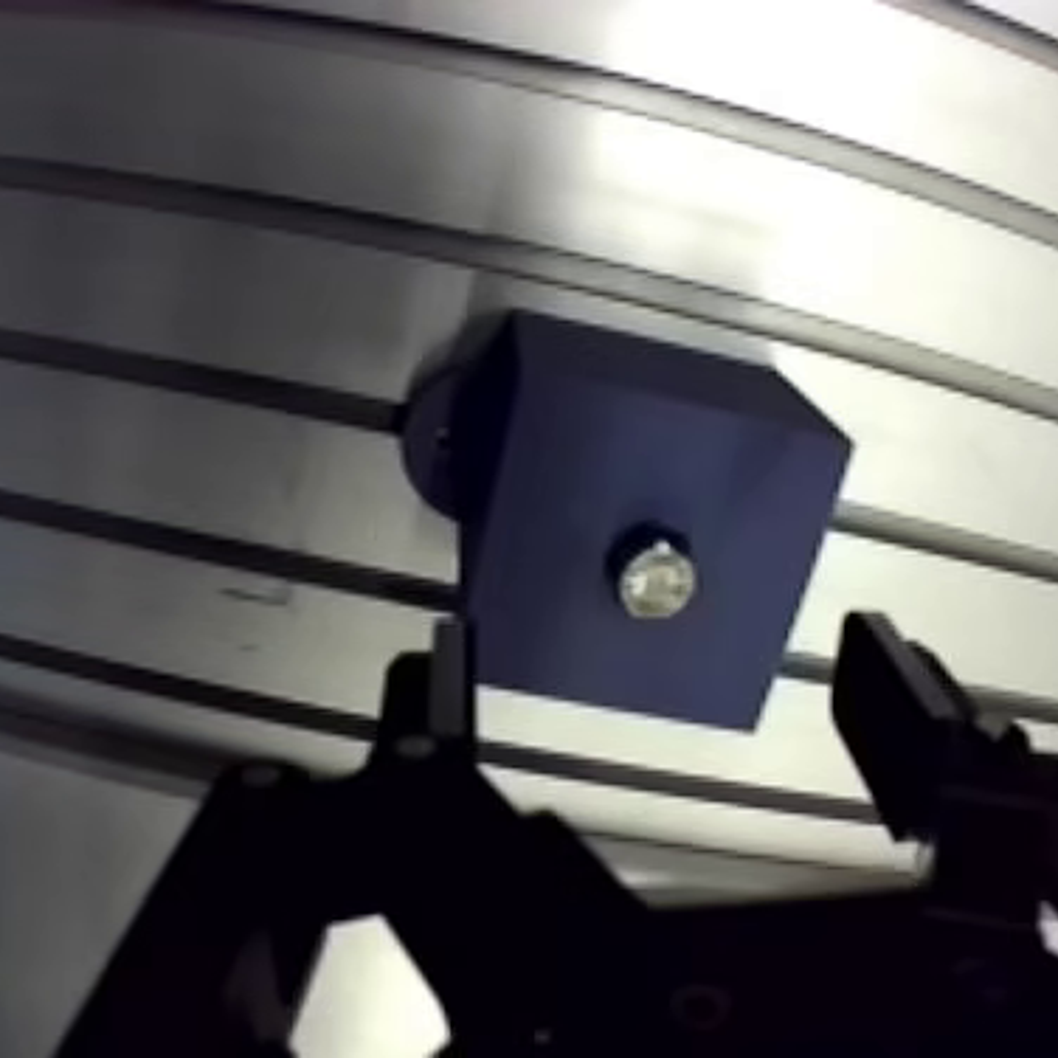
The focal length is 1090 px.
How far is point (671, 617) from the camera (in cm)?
23.4
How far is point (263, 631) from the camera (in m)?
0.320
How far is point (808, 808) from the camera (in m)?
0.346
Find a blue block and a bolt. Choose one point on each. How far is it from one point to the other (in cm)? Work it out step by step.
Blue block: pixel (651, 521), depth ≈ 22.9 cm
Bolt: pixel (657, 583), depth ≈ 22.6 cm
Difference across the image ≈ 1.3 cm
Depth difference = 22.9 − 22.6 = 0.3 cm
Straight-line distance = √(difference across the image² + depth difference²) = √(1.3² + 0.3²) = 1.3 cm
